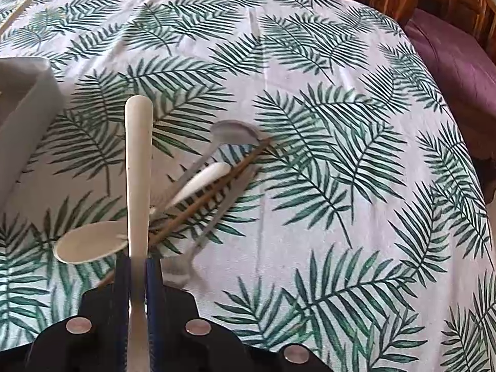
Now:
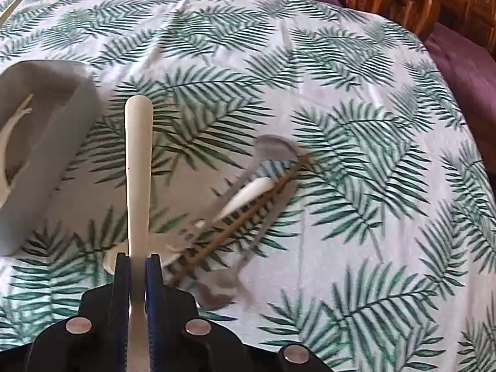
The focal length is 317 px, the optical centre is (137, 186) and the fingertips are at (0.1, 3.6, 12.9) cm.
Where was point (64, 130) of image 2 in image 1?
[25, 125]
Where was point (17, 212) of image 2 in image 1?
out of view
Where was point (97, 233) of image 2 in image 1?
[52, 223]
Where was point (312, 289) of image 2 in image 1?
[272, 276]
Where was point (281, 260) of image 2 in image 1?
[238, 246]
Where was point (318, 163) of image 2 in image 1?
[281, 147]
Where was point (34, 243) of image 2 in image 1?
out of view
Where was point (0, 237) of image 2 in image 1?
out of view
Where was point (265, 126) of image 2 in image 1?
[225, 112]
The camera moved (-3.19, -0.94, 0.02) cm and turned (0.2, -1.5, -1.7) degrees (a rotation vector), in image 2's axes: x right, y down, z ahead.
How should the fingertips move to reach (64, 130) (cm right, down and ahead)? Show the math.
Match in image 1: (25, 125)
Lens distortion: too large to triangulate
Depth ≈ 28.0 cm
Right of the camera ≈ -6.6 cm
Down from the camera ≈ -5.1 cm
From the fingertips = (right, down, depth) - fingertips = (-6.6, -5.1, 28.0) - (0.1, 3.6, 12.9) = (-6.7, -8.7, 15.1) cm
If I closed now, would that point be between the fingertips? no
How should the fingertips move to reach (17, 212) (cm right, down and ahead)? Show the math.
Match in image 1: out of view, so can't triangulate
Depth ≈ 24.0 cm
Right of the camera ≈ -9.6 cm
Down from the camera ≈ 2.1 cm
From the fingertips = (right, down, depth) - fingertips = (-9.6, 2.1, 24.0) - (0.1, 3.6, 12.9) = (-9.7, -1.5, 11.1) cm
If I closed now, would that point be between the fingertips? no
